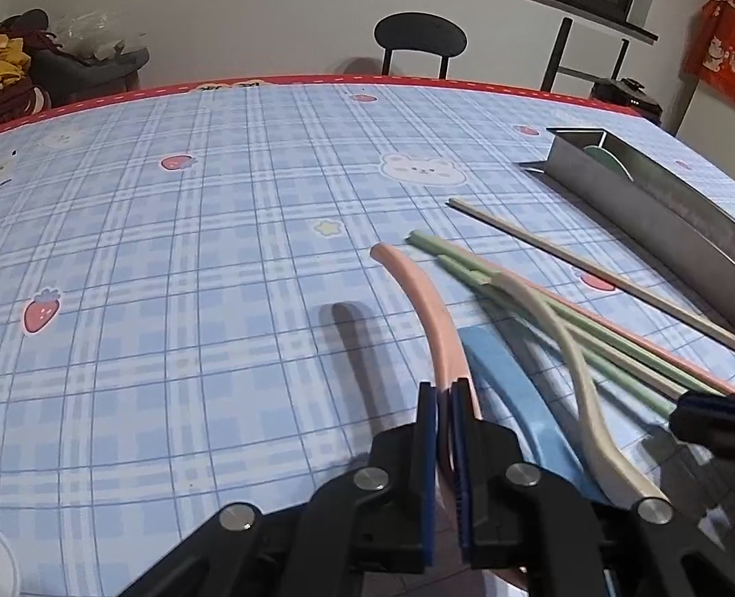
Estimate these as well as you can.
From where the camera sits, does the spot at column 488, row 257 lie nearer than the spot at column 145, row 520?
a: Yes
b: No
b
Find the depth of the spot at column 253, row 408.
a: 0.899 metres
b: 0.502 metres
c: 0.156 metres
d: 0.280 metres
c
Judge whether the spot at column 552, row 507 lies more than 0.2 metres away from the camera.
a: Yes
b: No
b
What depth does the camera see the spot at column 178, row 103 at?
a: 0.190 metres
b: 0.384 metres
b
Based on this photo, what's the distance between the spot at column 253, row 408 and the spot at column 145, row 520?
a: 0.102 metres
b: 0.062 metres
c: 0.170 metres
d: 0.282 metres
b
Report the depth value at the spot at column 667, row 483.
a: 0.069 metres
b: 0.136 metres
b
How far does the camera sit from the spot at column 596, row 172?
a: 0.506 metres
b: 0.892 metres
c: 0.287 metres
c
